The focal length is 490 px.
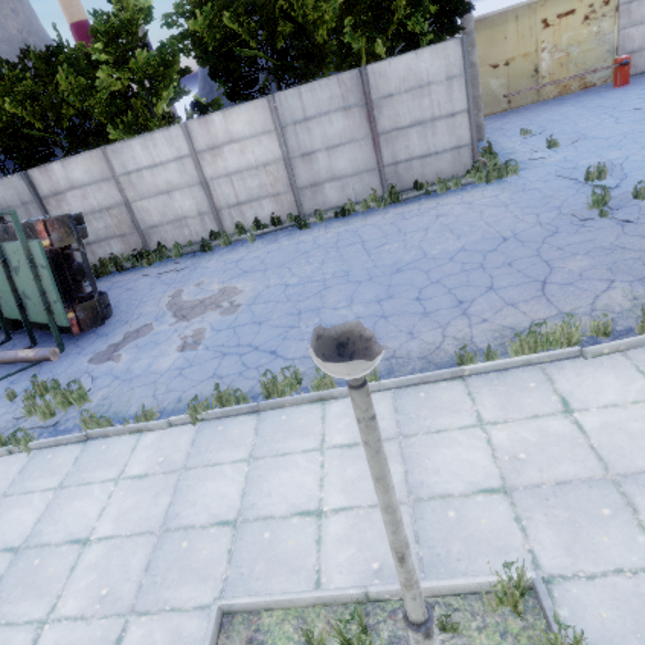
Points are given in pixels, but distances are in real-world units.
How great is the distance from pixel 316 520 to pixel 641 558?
9.78 feet

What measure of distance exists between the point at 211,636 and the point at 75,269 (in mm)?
9643

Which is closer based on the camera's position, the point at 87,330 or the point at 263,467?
the point at 263,467

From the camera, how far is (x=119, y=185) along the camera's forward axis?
15.5 metres

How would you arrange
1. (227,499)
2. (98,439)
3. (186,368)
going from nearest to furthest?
(227,499) < (98,439) < (186,368)

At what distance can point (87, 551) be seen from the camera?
575cm

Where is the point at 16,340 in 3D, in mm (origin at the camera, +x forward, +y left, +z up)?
(12726, 8374, -500)

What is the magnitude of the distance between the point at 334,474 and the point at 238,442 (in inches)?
64.6

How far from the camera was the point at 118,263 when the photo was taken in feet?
54.2

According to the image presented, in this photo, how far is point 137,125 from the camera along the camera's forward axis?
15.9 metres

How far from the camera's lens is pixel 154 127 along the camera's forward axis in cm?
1552

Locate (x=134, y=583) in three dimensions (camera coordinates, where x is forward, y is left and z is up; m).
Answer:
(5.21, 2.07, -2.87)

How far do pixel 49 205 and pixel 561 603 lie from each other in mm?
17413

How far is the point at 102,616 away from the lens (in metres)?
4.93

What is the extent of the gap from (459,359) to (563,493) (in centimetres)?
241

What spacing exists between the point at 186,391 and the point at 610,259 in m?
7.70

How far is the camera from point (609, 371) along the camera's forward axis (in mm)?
6417

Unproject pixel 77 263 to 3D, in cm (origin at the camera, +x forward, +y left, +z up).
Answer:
(1151, 601, 145)

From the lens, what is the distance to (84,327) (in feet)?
38.0

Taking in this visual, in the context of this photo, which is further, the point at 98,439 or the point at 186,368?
the point at 186,368

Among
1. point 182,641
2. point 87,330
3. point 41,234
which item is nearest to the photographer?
point 182,641

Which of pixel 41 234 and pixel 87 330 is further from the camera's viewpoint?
pixel 87 330

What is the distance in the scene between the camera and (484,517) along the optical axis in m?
4.99
